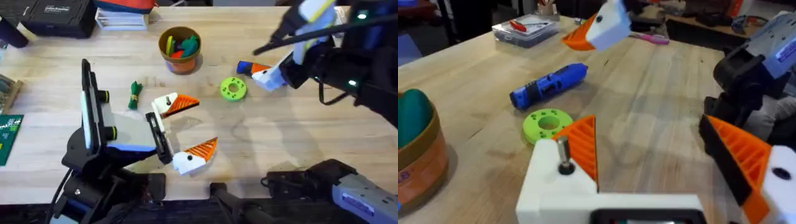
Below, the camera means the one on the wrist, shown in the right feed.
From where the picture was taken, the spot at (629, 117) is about 0.467 meters away.
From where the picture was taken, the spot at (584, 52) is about 0.707 meters away.
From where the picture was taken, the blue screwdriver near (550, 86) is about 0.470 meters away.
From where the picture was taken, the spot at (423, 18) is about 2.898 meters away.
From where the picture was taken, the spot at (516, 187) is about 0.315 meters away.
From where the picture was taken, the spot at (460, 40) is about 2.416 meters away.
